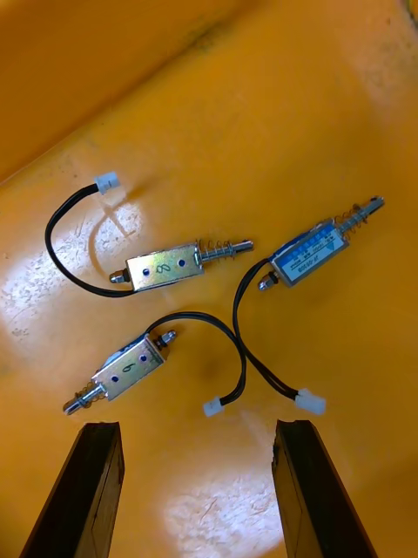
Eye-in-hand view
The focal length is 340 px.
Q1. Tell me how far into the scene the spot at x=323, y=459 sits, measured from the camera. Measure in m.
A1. Approximately 0.085 m.

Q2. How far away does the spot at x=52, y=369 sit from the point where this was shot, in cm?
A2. Approximately 15.8 cm.

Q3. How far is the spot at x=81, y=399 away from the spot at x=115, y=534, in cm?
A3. Approximately 7.6 cm.

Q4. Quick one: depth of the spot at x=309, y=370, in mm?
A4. Approximately 158 mm.

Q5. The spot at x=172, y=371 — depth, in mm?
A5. Approximately 158 mm.

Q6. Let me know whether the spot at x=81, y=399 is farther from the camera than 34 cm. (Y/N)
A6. N.

